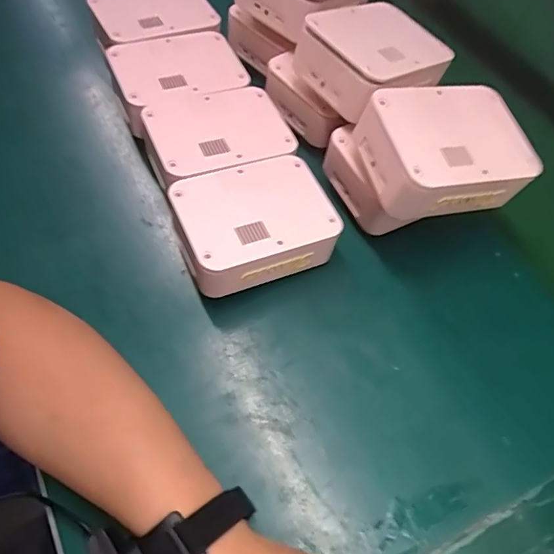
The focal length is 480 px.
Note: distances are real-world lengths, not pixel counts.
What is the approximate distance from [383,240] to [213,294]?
0.544 ft

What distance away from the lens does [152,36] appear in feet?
1.69

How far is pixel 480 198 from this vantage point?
384 mm

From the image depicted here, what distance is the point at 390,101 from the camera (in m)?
0.38

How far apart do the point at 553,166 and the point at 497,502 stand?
337 millimetres

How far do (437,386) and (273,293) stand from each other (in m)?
0.15

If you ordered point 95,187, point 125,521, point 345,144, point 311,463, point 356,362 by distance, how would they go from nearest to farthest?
point 125,521 < point 311,463 < point 356,362 < point 345,144 < point 95,187

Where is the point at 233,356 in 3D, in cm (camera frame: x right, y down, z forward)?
(-3.6, 6.6, 39.6)

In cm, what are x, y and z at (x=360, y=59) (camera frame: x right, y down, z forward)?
(7.0, -18.3, 40.8)

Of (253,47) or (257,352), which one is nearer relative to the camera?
(257,352)

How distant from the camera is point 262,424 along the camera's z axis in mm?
371

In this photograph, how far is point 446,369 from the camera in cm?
39.5

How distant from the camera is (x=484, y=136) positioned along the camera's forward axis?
38.3 cm

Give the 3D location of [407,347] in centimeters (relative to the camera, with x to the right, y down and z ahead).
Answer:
(10.8, 5.9, 40.1)

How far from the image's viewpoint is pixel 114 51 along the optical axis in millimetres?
490

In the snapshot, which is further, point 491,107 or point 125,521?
point 491,107

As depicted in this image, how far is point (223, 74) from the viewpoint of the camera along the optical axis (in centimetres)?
49.9

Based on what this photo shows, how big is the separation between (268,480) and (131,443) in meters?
0.11

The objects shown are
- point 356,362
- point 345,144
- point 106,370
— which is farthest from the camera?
point 345,144

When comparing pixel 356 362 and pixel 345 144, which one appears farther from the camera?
pixel 345 144

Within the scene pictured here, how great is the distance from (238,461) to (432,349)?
0.18 m

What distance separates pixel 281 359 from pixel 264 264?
7.9cm

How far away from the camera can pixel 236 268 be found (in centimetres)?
37.5
